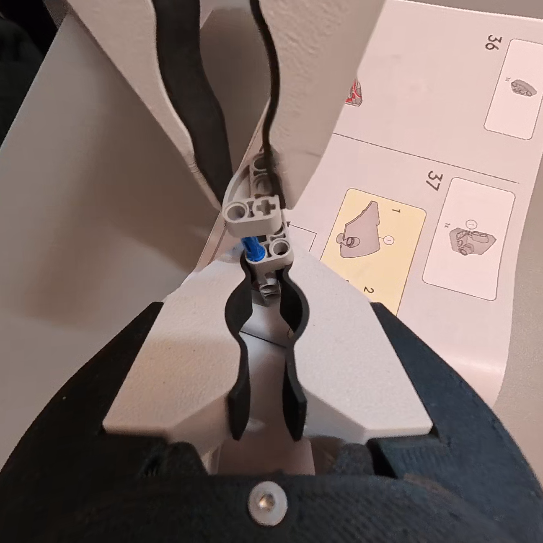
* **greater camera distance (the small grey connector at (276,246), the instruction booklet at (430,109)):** the instruction booklet
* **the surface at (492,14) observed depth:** 17.5 cm
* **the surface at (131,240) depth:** 16.5 cm
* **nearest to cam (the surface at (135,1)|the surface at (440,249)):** the surface at (135,1)
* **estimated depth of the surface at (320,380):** 7.3 cm
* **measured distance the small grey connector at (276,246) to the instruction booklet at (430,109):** 11.6 cm
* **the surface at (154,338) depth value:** 8.2 cm
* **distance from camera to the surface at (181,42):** 7.0 cm
